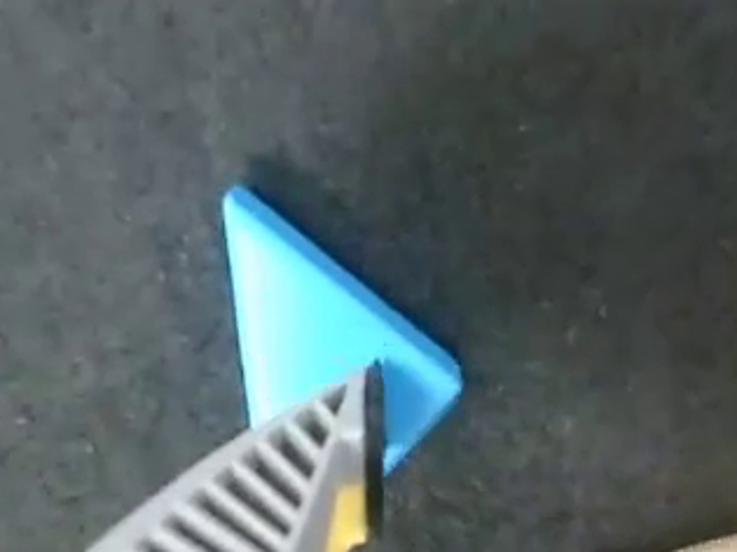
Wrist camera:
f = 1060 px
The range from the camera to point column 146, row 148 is 4.6 inches.
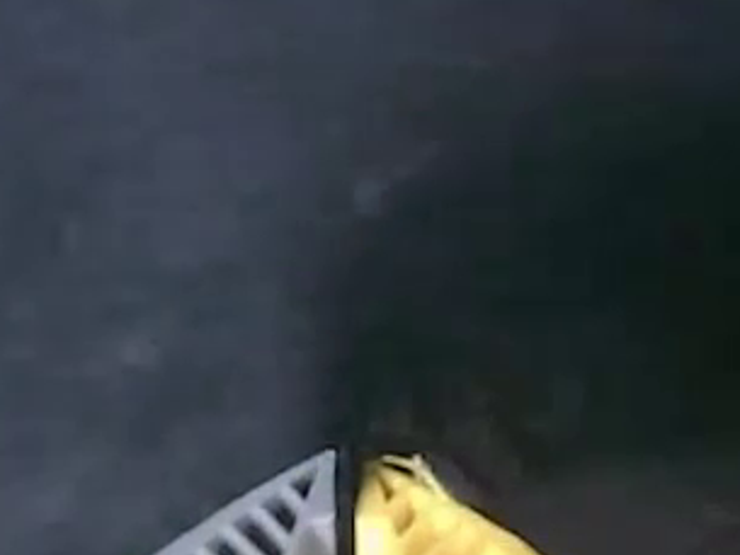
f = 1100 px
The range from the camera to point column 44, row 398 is 4.3 inches.
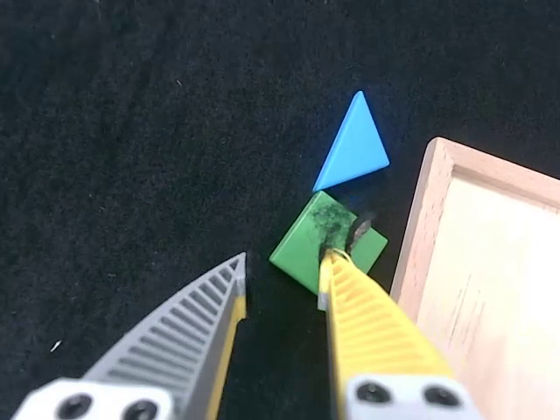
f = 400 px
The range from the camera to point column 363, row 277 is 4.8 inches.
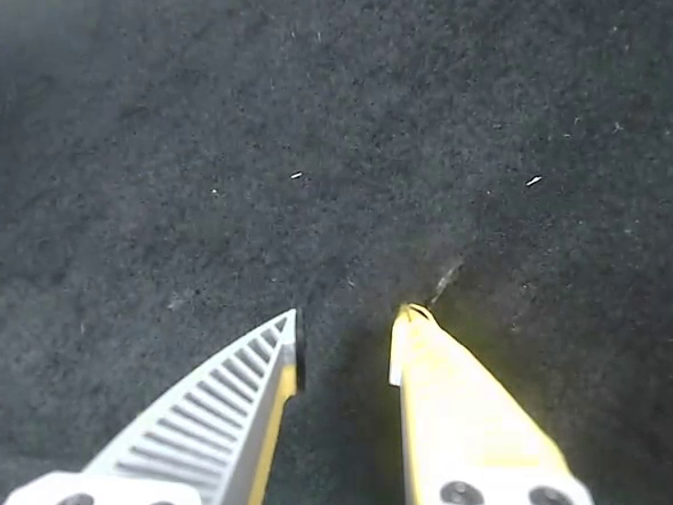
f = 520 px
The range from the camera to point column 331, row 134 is 6.1 inches.
